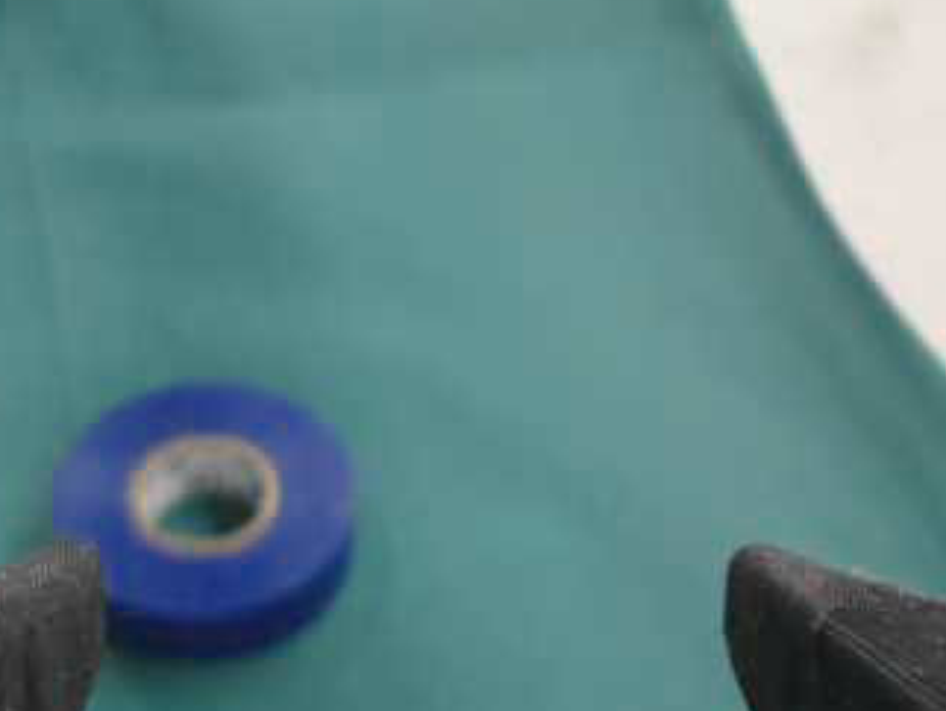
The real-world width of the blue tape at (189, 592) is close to 7.2cm.
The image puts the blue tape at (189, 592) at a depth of 44.0cm.
